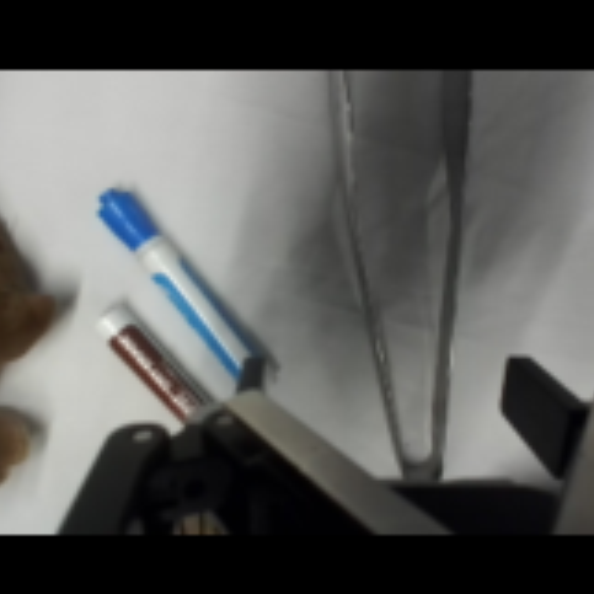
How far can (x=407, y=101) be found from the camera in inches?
8.48

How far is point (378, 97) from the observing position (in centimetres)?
21.5

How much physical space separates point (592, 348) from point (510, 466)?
0.081 m

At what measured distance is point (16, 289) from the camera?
211mm

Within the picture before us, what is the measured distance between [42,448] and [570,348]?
300 millimetres

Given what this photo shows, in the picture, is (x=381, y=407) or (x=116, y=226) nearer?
(x=116, y=226)

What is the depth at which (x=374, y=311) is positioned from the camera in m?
0.237

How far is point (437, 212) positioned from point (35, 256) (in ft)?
0.679

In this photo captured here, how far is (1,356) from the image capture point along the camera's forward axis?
0.687 feet

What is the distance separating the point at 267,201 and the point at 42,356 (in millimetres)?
149

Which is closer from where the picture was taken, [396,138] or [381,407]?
[396,138]

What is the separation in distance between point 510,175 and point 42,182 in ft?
0.762

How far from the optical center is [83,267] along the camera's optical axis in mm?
232

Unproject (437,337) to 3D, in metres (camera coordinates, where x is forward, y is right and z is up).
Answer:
(0.240, 0.075, -0.022)

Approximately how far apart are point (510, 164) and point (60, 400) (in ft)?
0.882

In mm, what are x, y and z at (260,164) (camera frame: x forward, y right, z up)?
(221, -18, 65)

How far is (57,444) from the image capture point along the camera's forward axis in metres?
0.254

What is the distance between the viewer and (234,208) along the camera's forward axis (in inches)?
8.88

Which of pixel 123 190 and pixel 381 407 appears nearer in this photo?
pixel 123 190

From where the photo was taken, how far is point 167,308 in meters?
0.237

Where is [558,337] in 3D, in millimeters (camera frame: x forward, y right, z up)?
(240, 141, -22)
